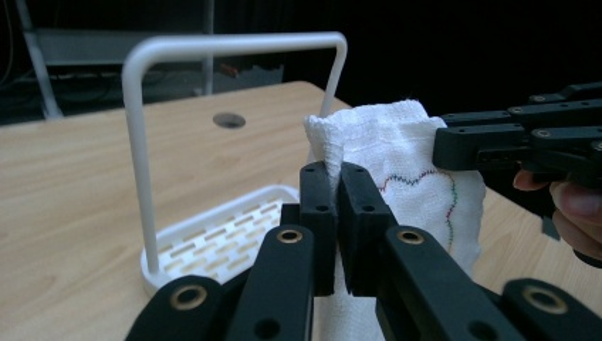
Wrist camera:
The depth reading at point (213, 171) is 37.2 centimetres.
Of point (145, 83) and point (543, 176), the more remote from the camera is point (145, 83).
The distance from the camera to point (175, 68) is 211.4 centimetres.
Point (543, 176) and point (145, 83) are 210.7 centimetres apart.
